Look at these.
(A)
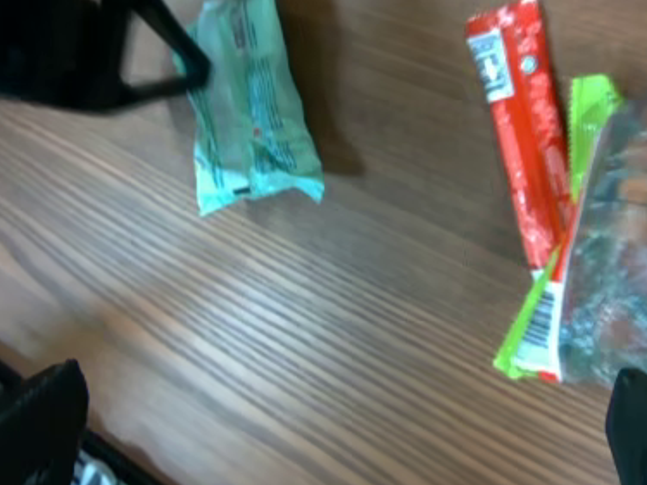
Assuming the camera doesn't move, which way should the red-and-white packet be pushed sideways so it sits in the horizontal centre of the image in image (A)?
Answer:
left
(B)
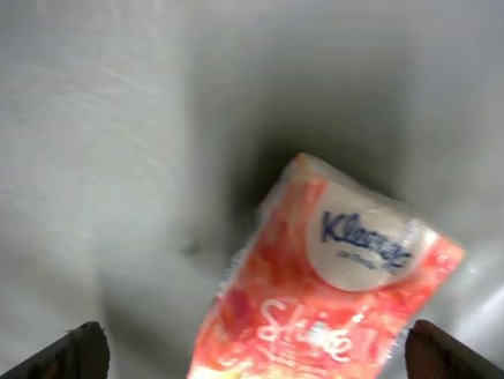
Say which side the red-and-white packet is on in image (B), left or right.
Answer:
right
